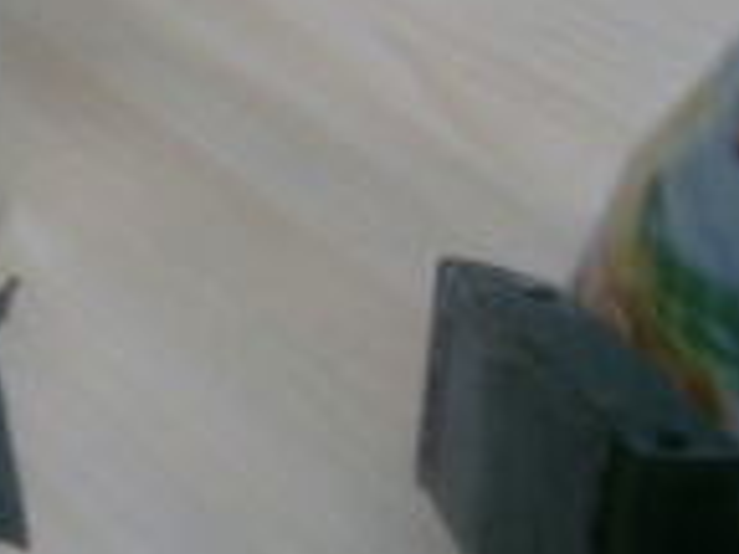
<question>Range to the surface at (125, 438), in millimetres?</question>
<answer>Roughly 186 millimetres</answer>
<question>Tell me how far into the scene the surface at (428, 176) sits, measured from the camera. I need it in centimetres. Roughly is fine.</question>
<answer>Roughly 25 centimetres</answer>
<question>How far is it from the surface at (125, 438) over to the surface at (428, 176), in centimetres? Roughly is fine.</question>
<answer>Roughly 10 centimetres</answer>
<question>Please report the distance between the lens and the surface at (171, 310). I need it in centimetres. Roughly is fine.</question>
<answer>Roughly 21 centimetres</answer>
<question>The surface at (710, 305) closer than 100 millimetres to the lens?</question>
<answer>No</answer>
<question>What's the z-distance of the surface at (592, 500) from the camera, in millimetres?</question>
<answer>Roughly 79 millimetres</answer>
